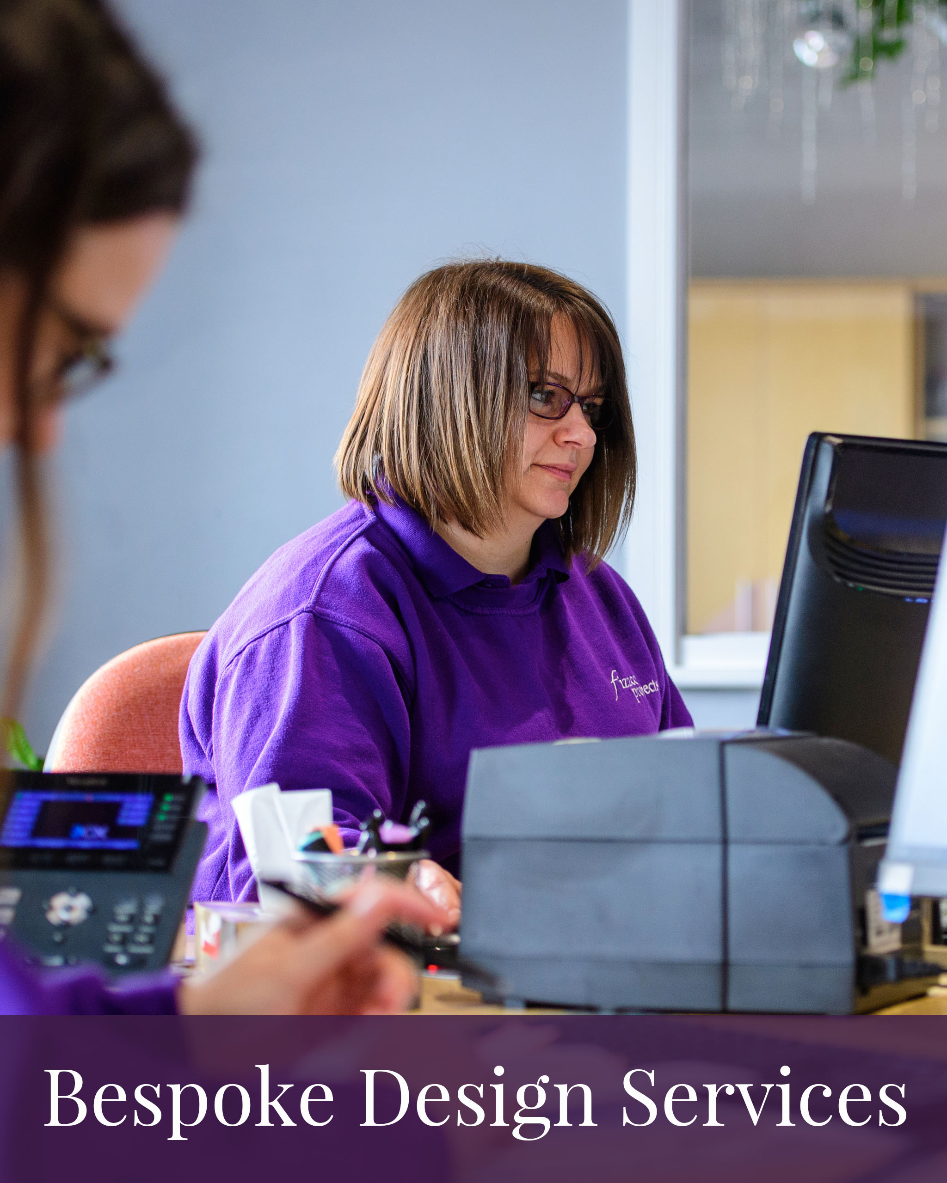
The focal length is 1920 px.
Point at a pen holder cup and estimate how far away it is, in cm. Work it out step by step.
Location: (354, 867)
Edge pixels: (303, 872), (429, 856)
Size in the image = sqrt((429 - 303)**2 + (872 - 856)**2) = 127 px
Real size ~ 8.5 cm
Depth = focal length * real size / size in the image = 1920 * 8.5 / 127 = 128.5 cm
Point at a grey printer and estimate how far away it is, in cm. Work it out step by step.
Location: (684, 875)
Edge pixels: (464, 860), (873, 888)
Size in the image = sqrt((873 - 464)**2 + (888 - 860)**2) = 410 px
Real size ~ 26.4 cm
Depth = focal length * real size / size in the image = 1920 * 26.4 / 410 = 123.6 cm
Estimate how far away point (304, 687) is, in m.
1.663
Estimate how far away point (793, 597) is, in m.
1.505
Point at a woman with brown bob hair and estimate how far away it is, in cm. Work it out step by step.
Location: (440, 577)
Edge pixels: (246, 894), (587, 294)
Size in the image = sqrt((587 - 246)**2 + (894 - 294)**2) = 690 px
Real size ~ 69.7 cm
Depth = focal length * real size / size in the image = 1920 * 69.7 / 690 = 193.9 cm
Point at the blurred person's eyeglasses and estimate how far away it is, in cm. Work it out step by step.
Location: (76, 361)
Edge pixels: (63, 401), (87, 324)
Size in the image = sqrt((87 - 63)**2 + (401 - 324)**2) = 81 px
Real size ~ 4.2 cm
Depth = focal length * real size / size in the image = 1920 * 4.2 / 81 = 99.6 cm
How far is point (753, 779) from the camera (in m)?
1.230
